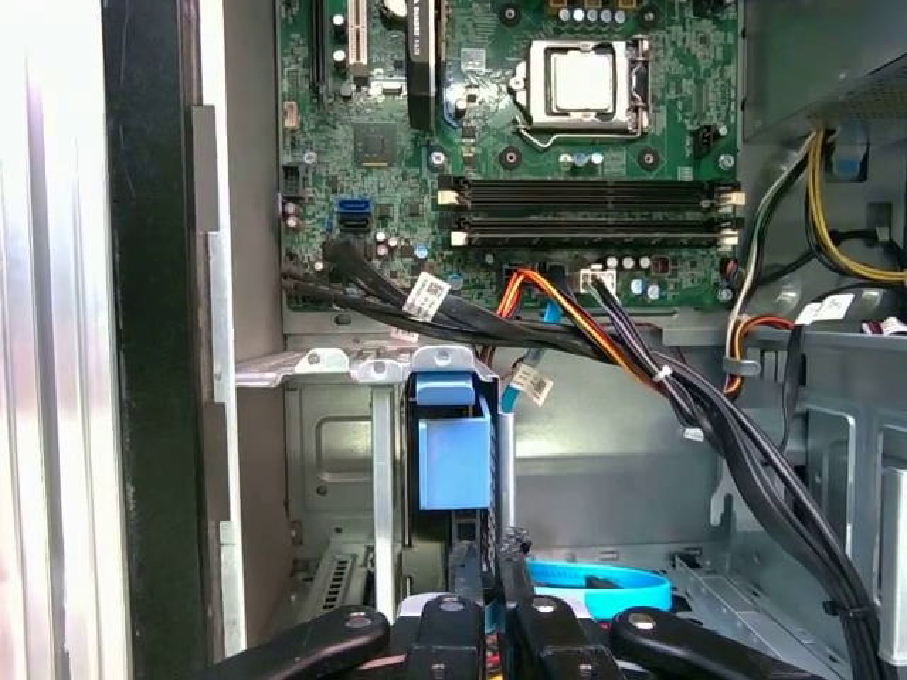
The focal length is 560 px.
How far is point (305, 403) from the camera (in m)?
0.312
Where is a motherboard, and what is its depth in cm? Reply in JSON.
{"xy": [476, 140], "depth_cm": 29.6}
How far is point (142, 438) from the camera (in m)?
0.139
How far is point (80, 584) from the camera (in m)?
0.316
